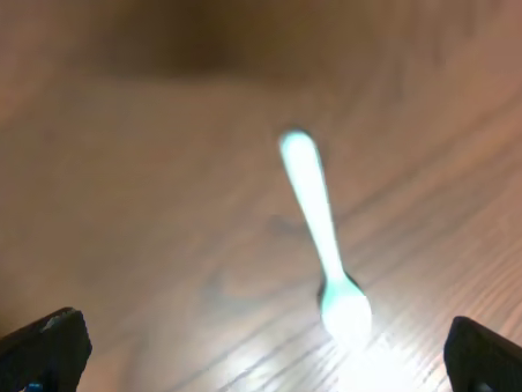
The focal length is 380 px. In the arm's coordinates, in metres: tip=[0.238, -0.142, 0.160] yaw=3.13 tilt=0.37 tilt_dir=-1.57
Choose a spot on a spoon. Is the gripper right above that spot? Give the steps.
Spoon: pixel (322, 231)
Where the gripper would land: (263, 242)
Gap right in the picture ≈ 0.042 m
Gap up in the picture ≈ 0.008 m
Picture right, in the arm's axes = (cos(yaw), sin(yaw)) = (cos(3.13), sin(3.13)) = (-1.000, 0.012)
Picture up, in the arm's axes = (-sin(yaw), cos(yaw)) = (-0.012, -1.000)
Move = gap right × picture right + gap up × picture up = 0.042 × (-1.000, 0.012) + 0.008 × (-0.012, -1.000) = (-0.042, -0.007) m
Goal = tip + move = (0.238, -0.142) + (-0.042, -0.007) = (0.196, -0.149) m
Distance to move = √((-0.042)² + (-0.007)²) = 0.043 m
Lined up (within 0.02 m)? 0.043 ≥ 0.02, so no
